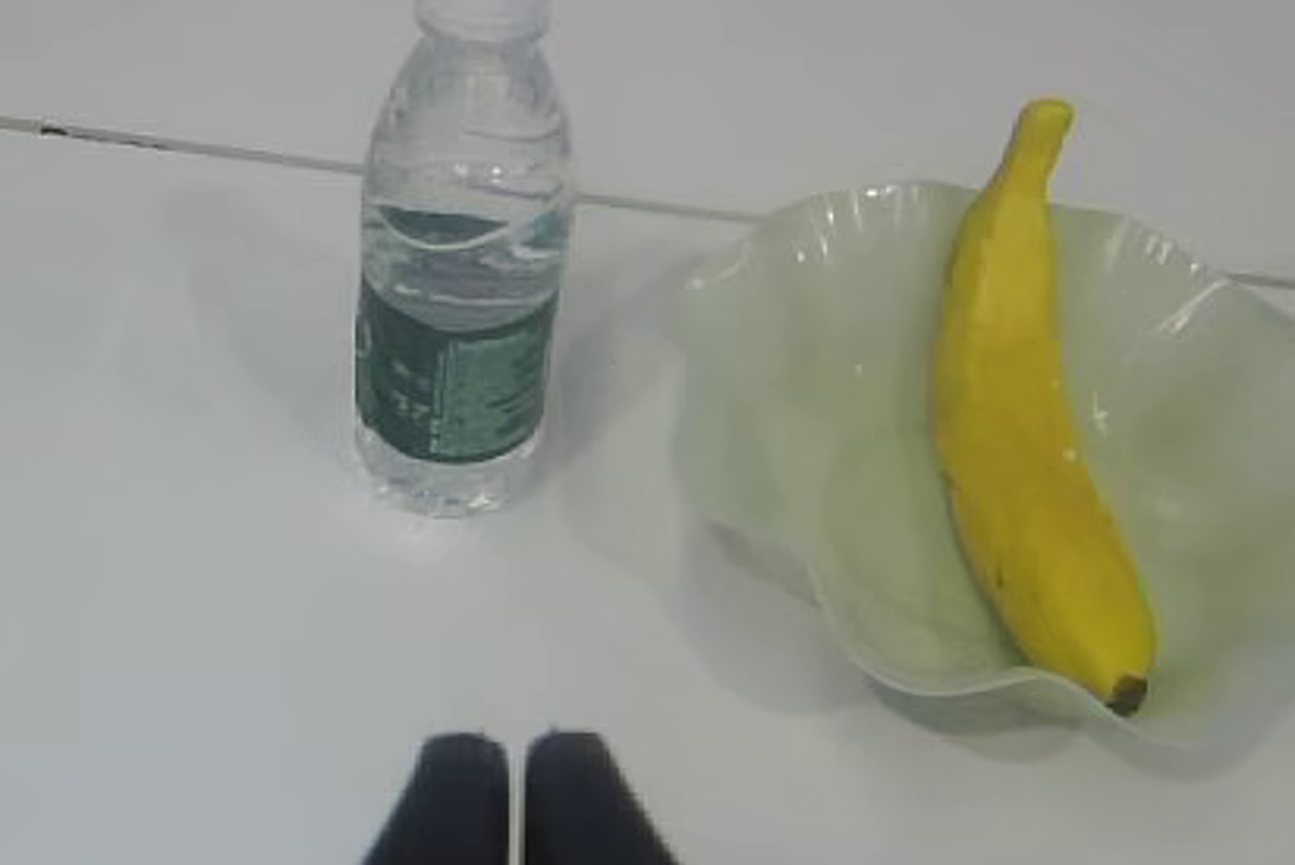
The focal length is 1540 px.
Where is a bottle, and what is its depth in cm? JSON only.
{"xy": [466, 209], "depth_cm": 39.2}
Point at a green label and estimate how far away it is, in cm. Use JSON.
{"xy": [454, 397], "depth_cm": 42.7}
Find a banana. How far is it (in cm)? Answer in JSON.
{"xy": [1038, 536], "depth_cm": 43.4}
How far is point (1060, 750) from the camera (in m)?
0.43
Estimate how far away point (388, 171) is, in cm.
39.4
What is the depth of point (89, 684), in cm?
42.2
